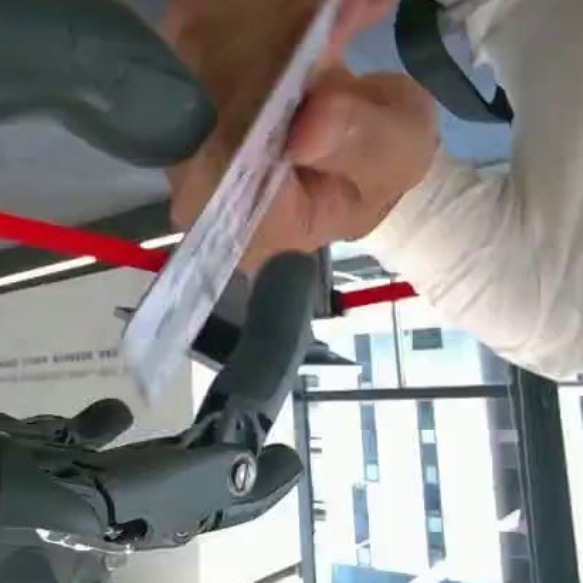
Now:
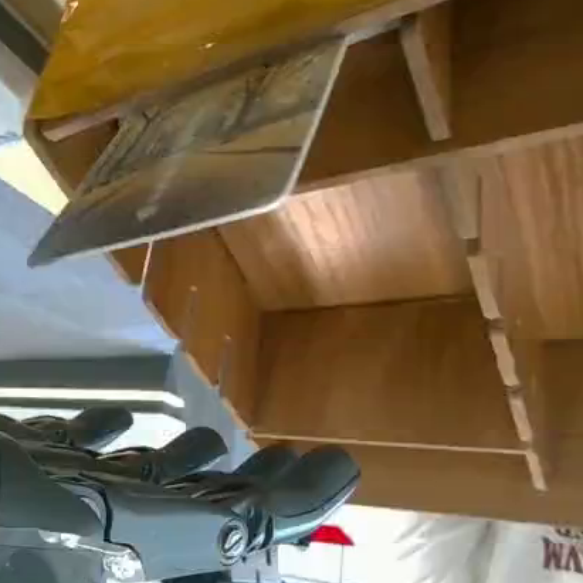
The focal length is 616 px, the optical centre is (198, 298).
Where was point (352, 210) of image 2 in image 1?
out of view
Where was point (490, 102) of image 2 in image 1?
out of view
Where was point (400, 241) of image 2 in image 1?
out of view
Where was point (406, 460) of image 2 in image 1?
out of view
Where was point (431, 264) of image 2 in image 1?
out of view
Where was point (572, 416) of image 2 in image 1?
out of view
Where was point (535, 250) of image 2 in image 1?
out of view
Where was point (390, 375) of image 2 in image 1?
out of view
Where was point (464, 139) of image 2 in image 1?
out of view
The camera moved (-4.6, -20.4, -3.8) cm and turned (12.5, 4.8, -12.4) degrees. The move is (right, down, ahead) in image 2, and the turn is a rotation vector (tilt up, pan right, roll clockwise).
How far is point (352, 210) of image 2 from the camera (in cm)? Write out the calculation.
Match in image 1: out of view, so can't triangulate
Estimated depth ~ 20.8 cm
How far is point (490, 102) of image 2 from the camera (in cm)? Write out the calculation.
Match in image 1: out of view, so can't triangulate
Estimated depth ~ 12.6 cm
